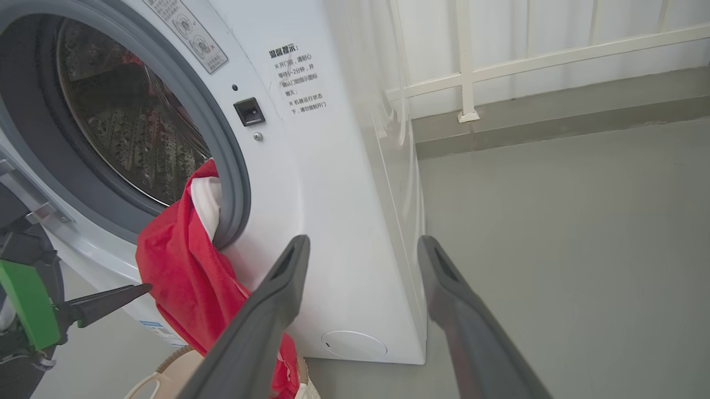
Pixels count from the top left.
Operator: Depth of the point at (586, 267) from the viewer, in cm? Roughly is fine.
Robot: 50 cm
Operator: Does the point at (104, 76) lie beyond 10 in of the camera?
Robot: yes
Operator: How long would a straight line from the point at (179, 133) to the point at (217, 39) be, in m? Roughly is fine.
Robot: 0.53 m
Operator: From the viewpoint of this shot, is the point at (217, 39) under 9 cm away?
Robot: no
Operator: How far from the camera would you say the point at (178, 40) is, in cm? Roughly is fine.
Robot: 21 cm
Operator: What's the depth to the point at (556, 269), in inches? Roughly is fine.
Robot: 20 in
